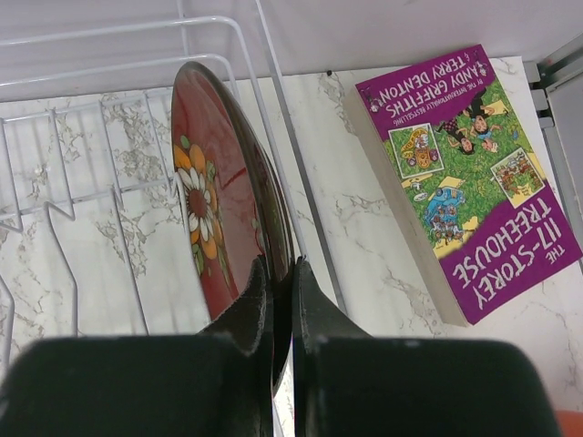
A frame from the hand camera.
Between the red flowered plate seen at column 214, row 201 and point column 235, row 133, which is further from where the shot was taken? red flowered plate seen at column 214, row 201
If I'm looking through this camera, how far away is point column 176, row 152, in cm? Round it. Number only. 22
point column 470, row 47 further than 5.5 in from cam yes
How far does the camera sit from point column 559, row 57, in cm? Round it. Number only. 35
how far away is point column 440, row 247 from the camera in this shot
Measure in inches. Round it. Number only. 10
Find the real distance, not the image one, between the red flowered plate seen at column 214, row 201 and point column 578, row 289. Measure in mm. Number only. 329
